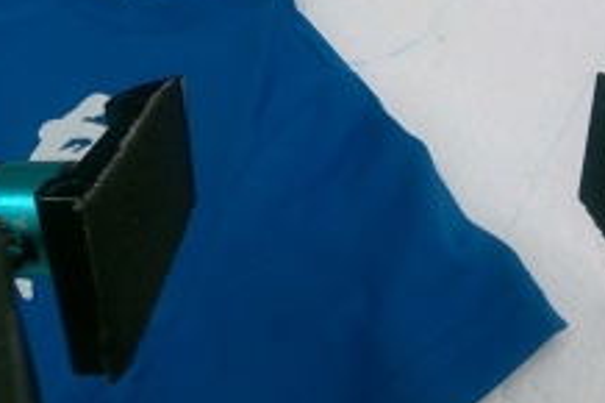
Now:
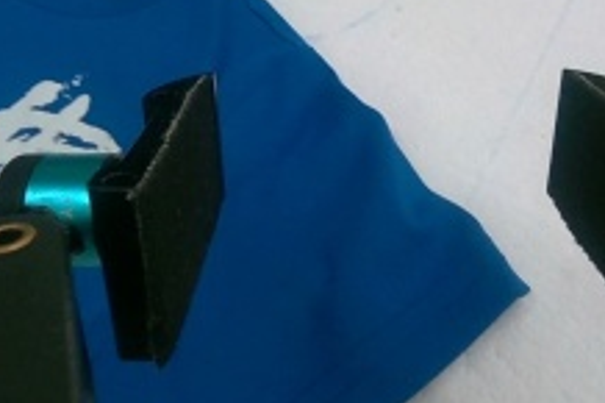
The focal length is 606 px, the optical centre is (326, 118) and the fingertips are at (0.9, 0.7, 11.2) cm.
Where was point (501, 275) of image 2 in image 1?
[539, 309]
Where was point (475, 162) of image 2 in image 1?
[515, 194]
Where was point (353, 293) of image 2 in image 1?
[393, 319]
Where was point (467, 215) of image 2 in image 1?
[506, 248]
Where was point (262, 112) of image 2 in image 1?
[306, 135]
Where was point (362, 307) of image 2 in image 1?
[402, 333]
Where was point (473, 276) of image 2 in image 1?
[510, 309]
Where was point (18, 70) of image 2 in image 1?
[68, 82]
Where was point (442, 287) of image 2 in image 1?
[481, 318]
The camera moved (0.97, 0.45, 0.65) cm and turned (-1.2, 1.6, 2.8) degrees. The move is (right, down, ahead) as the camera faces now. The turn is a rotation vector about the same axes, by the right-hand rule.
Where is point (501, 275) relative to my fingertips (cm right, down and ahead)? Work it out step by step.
In image 1: (539, 309)
Lens distortion: small
Without the rotation = (539, 309) rotated by (1.2, -1.6, -2.8) degrees = (528, 283)
Disparity in x = 528 − 501 = 27 px
Pixels from centre = 528 − 326 = 202 px
Depth = (focal length × move right − pixels from centre × move ahead) ÷ disparity = (606 × 0.97 − 202 × 0.65) ÷ 27 = (587.82 − 131.3) ÷ 27 = 456.52 ÷ 27 = 16.9 cm
Right of the camera = (x − centre x) × depth ÷ focal length = (501 − 326) × 16.9 ÷ 606 = 4.9 cm
Down from the camera = (y − centre y) × depth ÷ focal length = (275 − 118) × 16.9 ÷ 606 = 4.4 cm
Offset = (right, down, depth) − fingertips = (4.9, 4.4, 16.9) − (0.9, 0.7, 11.2) = (4.0, 3.7, 5.7) cm
Between the fingers? no
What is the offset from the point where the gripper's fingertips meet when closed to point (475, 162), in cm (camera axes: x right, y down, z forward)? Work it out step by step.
In image 1: (515, 194)
Lens distortion: small
Without the rotation = (515, 194) rotated by (1.2, -1.6, -2.8) degrees = (499, 172)
Disparity in x = 499 − 475 = 24 px
Pixels from centre = 499 − 326 = 173 px
Depth = (focal length × move right − pixels from centre × move ahead) ÷ disparity = (606 × 0.97 − 173 × 0.65) ÷ 24 = (587.82 − 112.45) ÷ 24 = 475.37 ÷ 24 = 19.8 cm
Right of the camera = (x − centre x) × depth ÷ focal length = (475 − 326) × 19.8 ÷ 606 = 4.9 cm
Down from the camera = (y − centre y) × depth ÷ focal length = (162 − 118) × 19.8 ÷ 606 = 1.4 cm
Offset = (right, down, depth) − fingertips = (4.9, 1.4, 19.8) − (0.9, 0.7, 11.2) = (4.0, 0.7, 8.6) cm
Between the fingers? no
